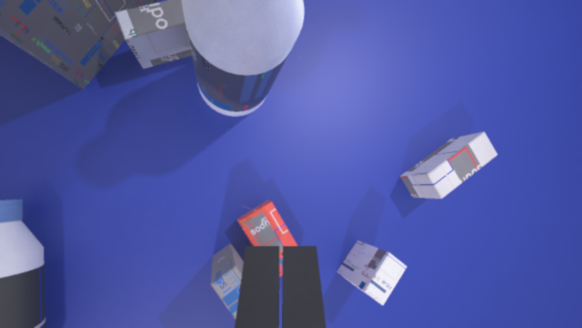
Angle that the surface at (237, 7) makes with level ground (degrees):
64
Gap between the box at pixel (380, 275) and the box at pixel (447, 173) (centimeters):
6.3
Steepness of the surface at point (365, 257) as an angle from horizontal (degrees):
90
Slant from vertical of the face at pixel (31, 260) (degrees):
14
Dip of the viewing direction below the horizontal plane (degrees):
76
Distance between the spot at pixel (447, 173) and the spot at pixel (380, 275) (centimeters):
10.0
